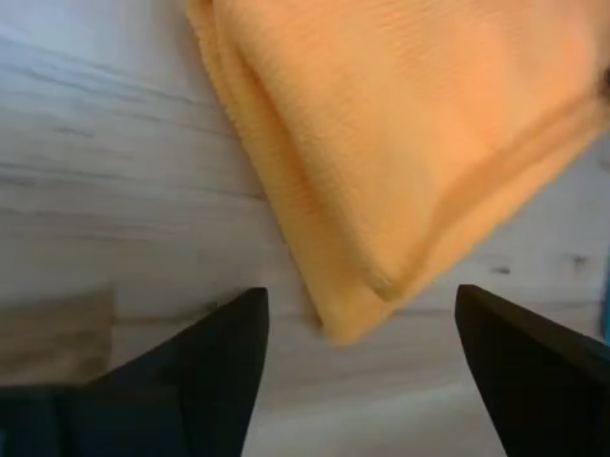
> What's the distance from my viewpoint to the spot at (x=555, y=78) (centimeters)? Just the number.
15.4
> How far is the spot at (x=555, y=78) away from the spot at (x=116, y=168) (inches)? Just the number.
6.2
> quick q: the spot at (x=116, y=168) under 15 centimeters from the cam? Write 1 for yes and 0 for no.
1
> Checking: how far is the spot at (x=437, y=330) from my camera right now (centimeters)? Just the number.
15.7
